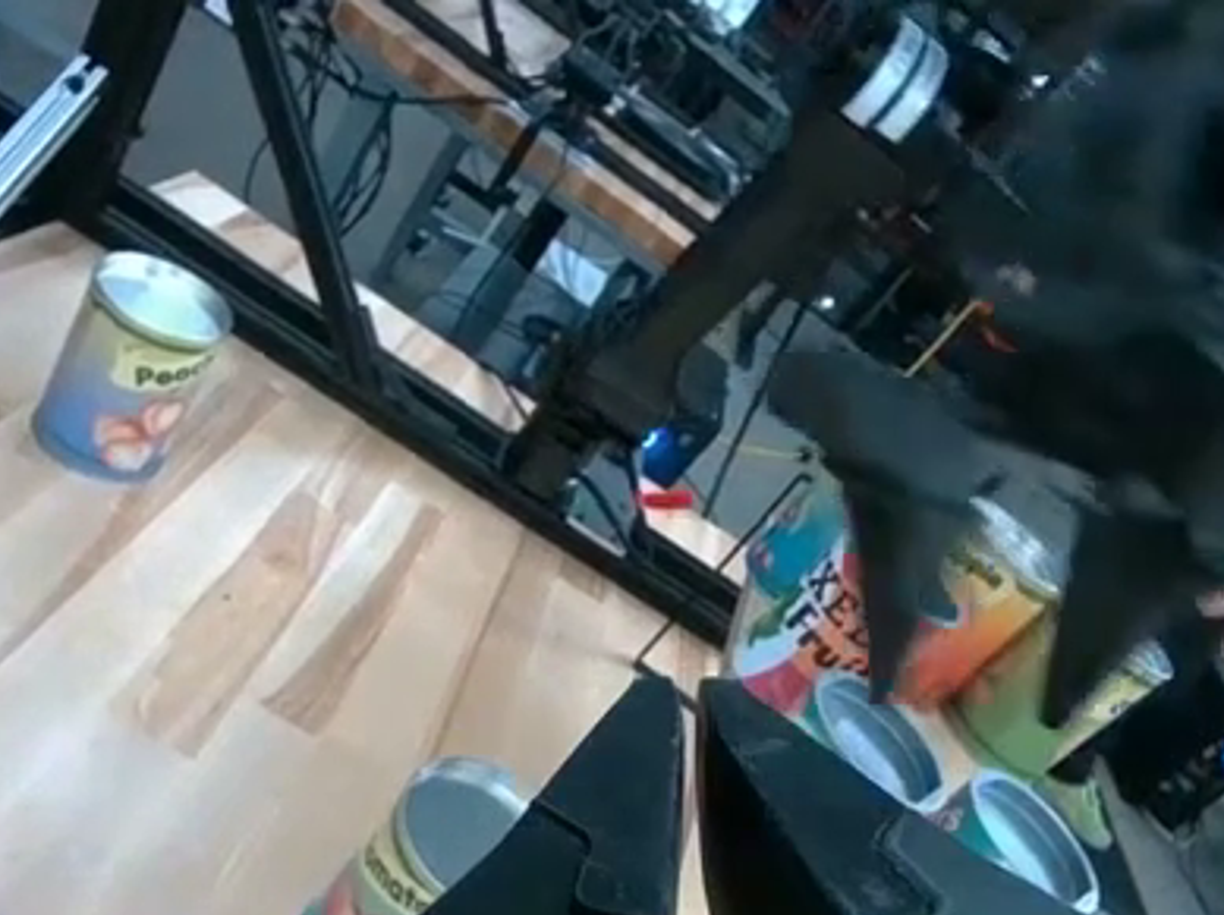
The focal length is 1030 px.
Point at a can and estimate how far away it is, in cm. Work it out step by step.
Pixel: (152, 325)
Opposite edges: (77, 470), (178, 267)
Apparent size = sqrt((178 - 77)^2 + (470 - 267)^2) = 227 px
Actual size: about 11.6 cm
Depth = focal length * actual size / apparent size = 1030 * 11.6 / 227 = 52.6 cm
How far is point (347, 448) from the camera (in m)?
0.686
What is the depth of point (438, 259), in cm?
251.5
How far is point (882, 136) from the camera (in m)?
0.488
